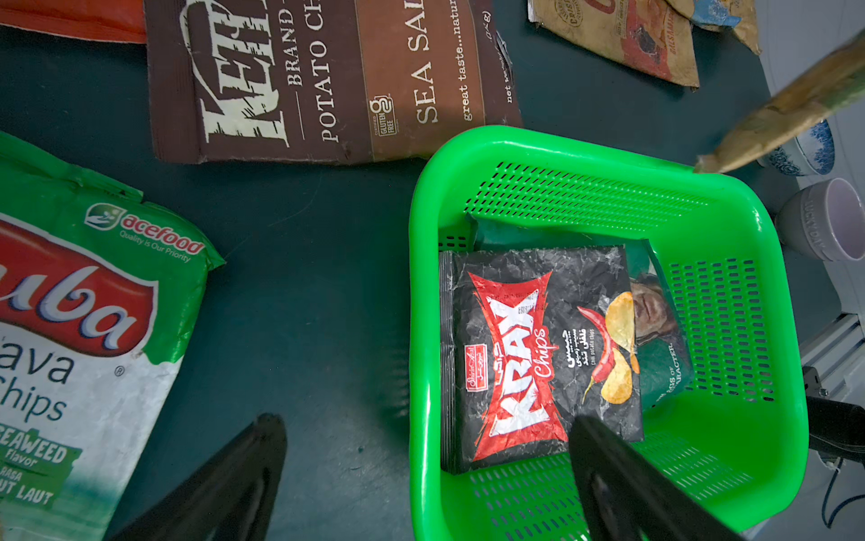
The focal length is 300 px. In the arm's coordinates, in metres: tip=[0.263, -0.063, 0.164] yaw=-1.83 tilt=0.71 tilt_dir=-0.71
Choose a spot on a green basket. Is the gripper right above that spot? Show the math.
Green basket: at (725, 442)
Spot straight below the gripper: (358, 363)
Offset right in the image ≈ 0.339 m
Offset up in the image ≈ -0.081 m
Image right, in the arm's axes = (cos(yaw), sin(yaw)) = (cos(-1.83), sin(-1.83)) = (-0.256, -0.967)
Image up, in the arm's axes = (-sin(yaw), cos(yaw)) = (0.967, -0.256)
Move = offset right * image right + offset up * image up = 0.339 * (-0.256, -0.967) + (-0.081) * (0.967, -0.256) = (-0.165, -0.307) m
Goal = tip + move = (0.263, -0.063) + (-0.165, -0.307) = (0.098, -0.370) m
Length of the move = sqrt((-0.165)^2 + (-0.307)^2) = 0.349 m
Lined up (within 0.02 m)? 0.349 >= 0.02, so no
